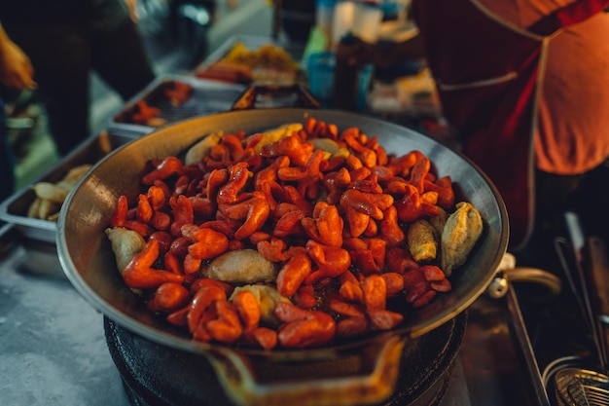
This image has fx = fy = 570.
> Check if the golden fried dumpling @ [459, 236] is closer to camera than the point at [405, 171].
yes
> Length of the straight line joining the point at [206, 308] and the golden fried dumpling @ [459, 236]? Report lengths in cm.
27.2
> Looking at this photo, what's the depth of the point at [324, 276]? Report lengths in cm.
58.2
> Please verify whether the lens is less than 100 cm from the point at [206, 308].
yes
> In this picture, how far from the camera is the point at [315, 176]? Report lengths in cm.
66.3
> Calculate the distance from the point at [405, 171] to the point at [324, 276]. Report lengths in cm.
18.9
